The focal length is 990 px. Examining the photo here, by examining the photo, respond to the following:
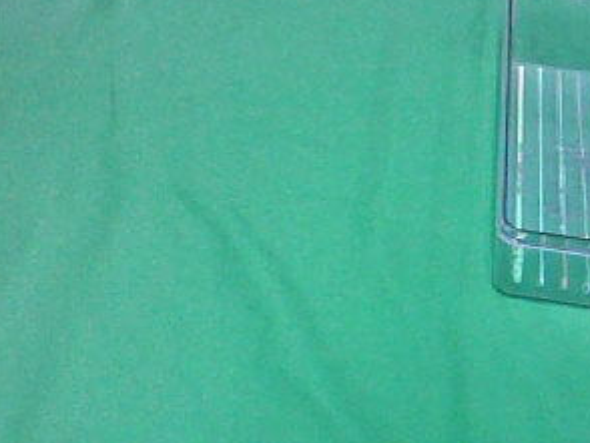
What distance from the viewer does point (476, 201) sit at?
1.608 ft

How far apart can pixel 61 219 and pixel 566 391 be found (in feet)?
0.797

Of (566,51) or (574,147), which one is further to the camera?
(566,51)

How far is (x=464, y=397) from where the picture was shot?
416 millimetres

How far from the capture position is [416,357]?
42.8 cm

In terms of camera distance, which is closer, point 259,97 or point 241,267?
point 241,267

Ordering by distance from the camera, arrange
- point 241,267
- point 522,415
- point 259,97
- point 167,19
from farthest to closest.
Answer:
1. point 167,19
2. point 259,97
3. point 241,267
4. point 522,415

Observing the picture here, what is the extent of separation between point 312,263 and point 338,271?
1.3 cm

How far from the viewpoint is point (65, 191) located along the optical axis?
482mm

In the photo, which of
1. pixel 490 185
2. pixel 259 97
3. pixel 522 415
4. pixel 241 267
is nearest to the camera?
pixel 522 415

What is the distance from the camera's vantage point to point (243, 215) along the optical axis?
478 mm

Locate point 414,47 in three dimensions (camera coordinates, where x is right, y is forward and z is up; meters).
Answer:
(0.069, 0.567, 0.100)

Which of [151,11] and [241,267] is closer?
[241,267]

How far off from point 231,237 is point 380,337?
87 millimetres

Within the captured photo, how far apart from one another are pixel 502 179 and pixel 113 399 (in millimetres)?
193

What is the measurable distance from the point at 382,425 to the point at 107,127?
0.704 ft

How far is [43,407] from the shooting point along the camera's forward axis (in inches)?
16.00

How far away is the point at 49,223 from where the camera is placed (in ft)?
1.539

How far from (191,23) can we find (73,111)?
0.305ft

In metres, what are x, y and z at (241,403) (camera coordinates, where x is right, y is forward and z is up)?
(-0.022, 0.410, -0.076)

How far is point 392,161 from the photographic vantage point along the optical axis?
50.6cm

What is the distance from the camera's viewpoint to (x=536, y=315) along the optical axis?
44.5cm

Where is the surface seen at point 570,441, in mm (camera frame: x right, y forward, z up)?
(115, 404, -92)
